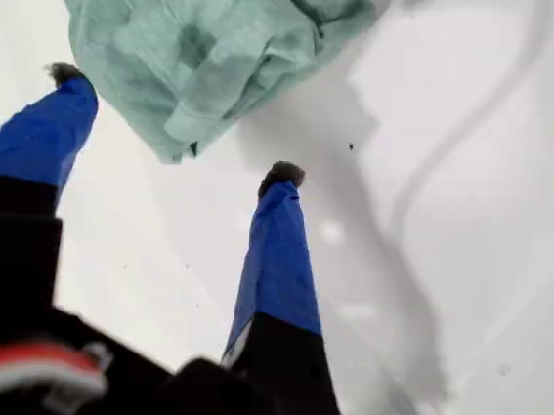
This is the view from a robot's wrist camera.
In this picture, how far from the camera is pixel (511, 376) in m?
Roughly 0.259 m from the viewpoint.
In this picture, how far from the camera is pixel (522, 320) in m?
Roughly 0.246 m from the viewpoint.
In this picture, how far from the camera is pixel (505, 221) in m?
Roughly 0.231 m from the viewpoint.
